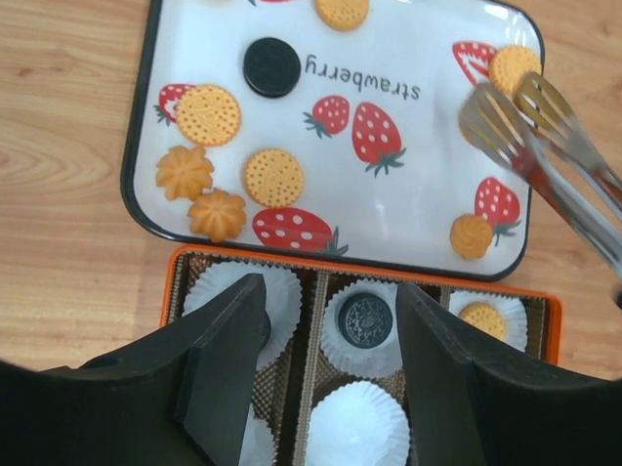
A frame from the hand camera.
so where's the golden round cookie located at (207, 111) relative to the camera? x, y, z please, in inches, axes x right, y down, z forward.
(-3.7, -3.8, 12.7)
